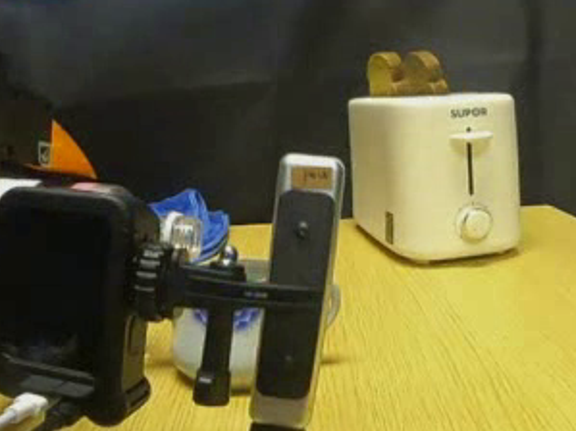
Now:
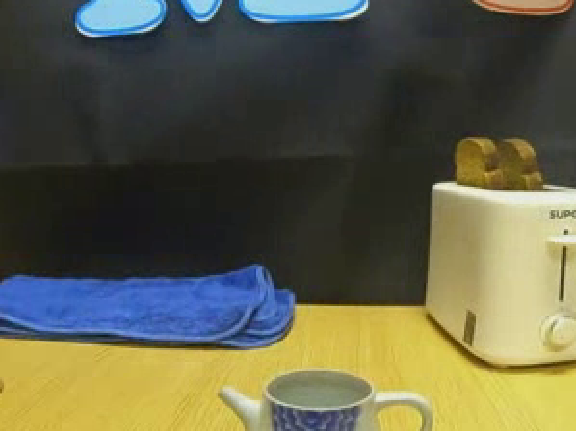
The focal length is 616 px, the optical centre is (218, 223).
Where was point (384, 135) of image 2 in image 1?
[300, 59]
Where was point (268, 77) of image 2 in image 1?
[186, 15]
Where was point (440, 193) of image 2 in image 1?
[355, 107]
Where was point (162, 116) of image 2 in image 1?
[88, 59]
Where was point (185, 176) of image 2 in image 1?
[115, 113]
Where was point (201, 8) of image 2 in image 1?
out of view
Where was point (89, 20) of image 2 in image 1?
out of view
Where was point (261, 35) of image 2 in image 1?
out of view
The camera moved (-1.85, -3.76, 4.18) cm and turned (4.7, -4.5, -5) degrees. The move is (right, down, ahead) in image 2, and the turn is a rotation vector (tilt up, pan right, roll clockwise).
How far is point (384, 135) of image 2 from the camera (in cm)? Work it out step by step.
Match in image 1: (300, 59)
Lens distortion: too large to triangulate
Estimated depth: about 67.6 cm
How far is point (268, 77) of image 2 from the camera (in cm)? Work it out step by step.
Match in image 1: (186, 15)
Lens distortion: too large to triangulate
Estimated depth: about 68.2 cm
